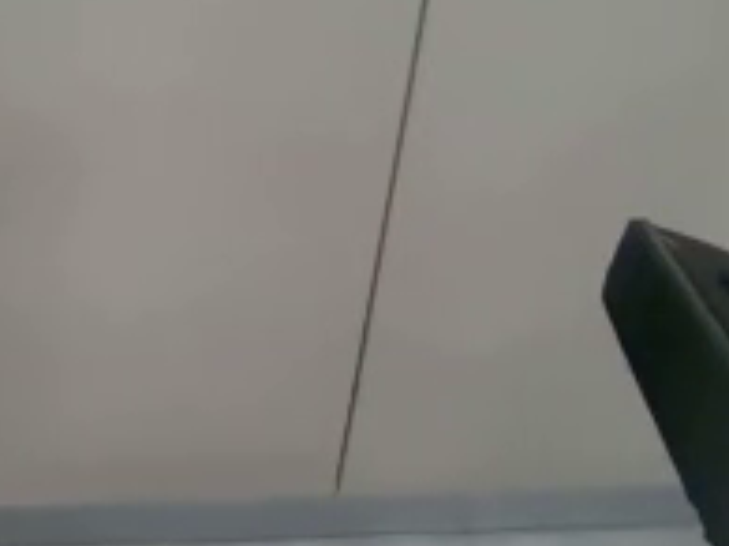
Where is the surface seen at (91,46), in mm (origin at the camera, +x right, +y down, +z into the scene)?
(-127, -105, 558)

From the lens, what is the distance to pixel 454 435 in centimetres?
78.0

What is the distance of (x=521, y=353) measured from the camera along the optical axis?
2.451 feet

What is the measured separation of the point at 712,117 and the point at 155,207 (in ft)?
0.923

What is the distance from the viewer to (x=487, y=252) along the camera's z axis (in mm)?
690

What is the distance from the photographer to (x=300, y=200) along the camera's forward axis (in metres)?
0.638

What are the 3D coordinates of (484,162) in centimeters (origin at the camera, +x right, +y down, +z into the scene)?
(5.5, -5.5, 65.0)

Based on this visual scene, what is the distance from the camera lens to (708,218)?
71.2cm

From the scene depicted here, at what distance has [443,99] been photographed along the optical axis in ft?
2.034

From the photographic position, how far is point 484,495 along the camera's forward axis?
902 millimetres

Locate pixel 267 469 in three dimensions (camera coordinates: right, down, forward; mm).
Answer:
(-62, 122, 761)

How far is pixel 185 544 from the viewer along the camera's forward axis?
89.3cm

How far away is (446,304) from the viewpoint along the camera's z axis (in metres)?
0.706
